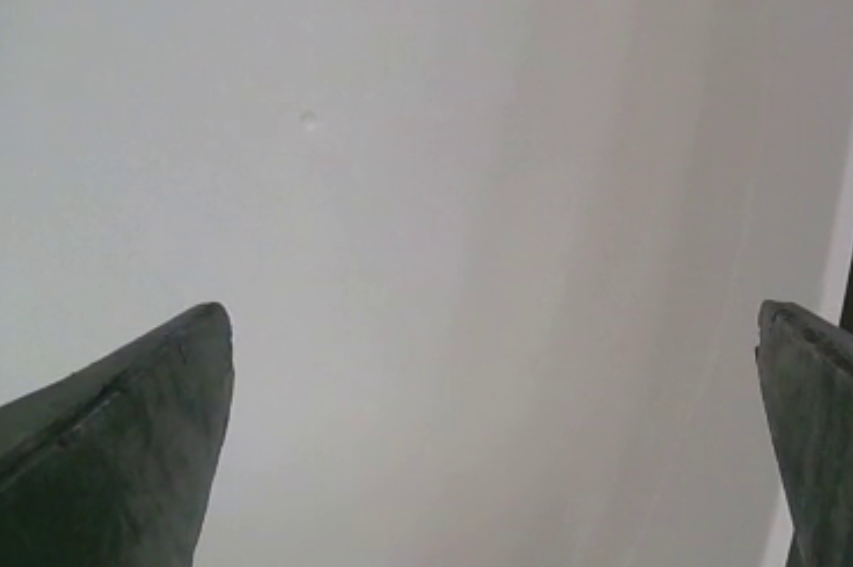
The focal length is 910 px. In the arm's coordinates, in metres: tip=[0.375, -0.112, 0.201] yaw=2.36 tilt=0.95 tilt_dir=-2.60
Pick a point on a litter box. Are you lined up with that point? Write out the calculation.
Litter box: pixel (419, 10)
Spot straight below the gripper: (336, 285)
Offset right in the image ≈ 0.030 m
Offset up in the image ≈ 0.100 m
Image right, in the arm's axes = (cos(yaw), sin(yaw)) = (cos(2.36), sin(2.36)) = (-0.710, 0.704)
Image up, in the arm's axes = (-sin(yaw), cos(yaw)) = (-0.704, -0.710)
Move = offset right · image right + offset up · image up = 0.030 · (-0.710, 0.704) + 0.100 · (-0.704, -0.710) = (-0.092, -0.050) m
Target = tip + move = (0.375, -0.112) + (-0.092, -0.050) = (0.283, -0.162) m
Length of the move = √((-0.092)² + (-0.050)²) = 0.105 m
Lined up (within 0.02 m)? 0.105 ≥ 0.02, so no
